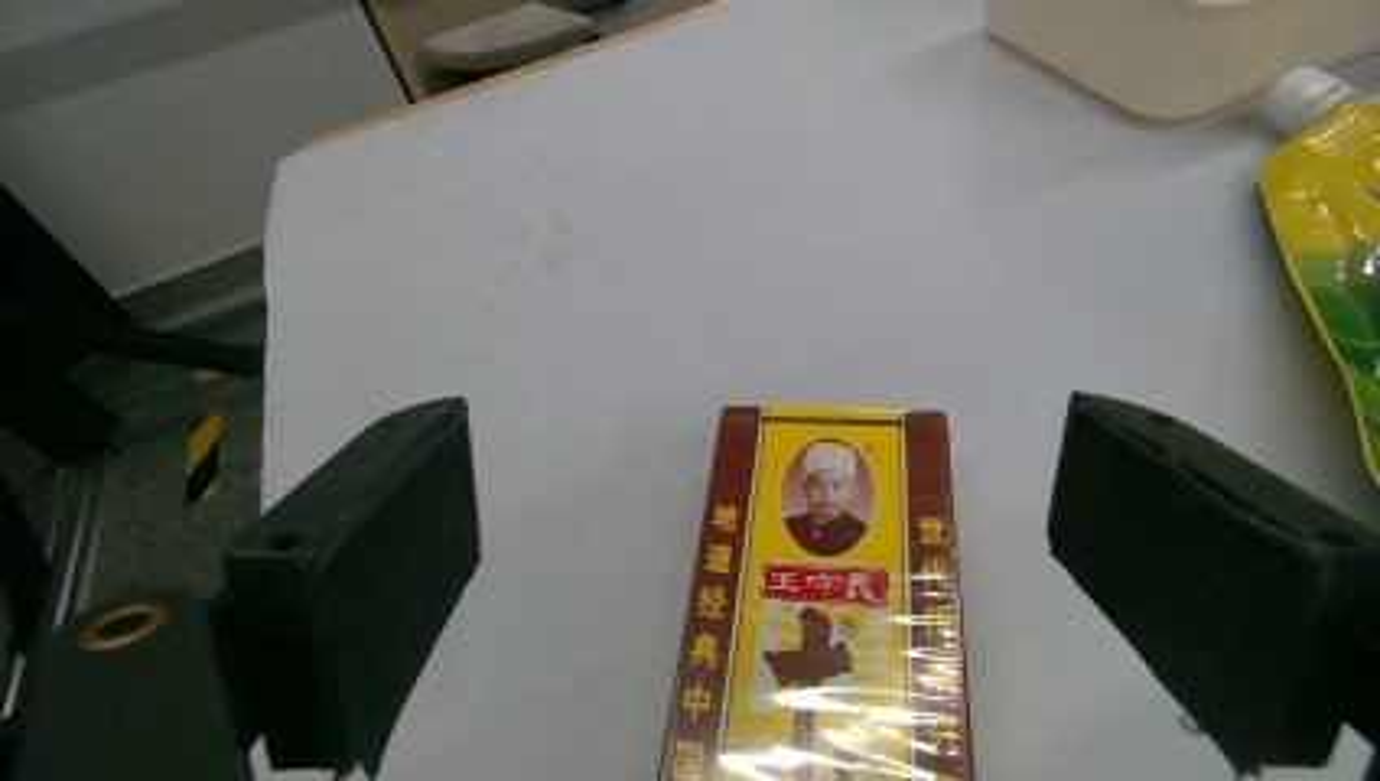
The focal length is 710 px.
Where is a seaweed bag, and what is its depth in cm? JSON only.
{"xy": [1319, 177], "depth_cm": 22.8}
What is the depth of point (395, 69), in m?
1.254
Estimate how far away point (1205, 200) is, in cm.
24.9
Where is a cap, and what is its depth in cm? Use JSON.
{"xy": [1310, 92], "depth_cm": 24.7}
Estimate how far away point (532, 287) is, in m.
0.277
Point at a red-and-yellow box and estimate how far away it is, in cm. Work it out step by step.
Pixel: (821, 685)
Opposite edges: (691, 593), (958, 593)
Apparent size = 958 - 691 = 267 px
Real size ≈ 5.7 cm
Distance = focal length * real size / apparent size = 710 * 5.7 / 267 = 15.2 cm
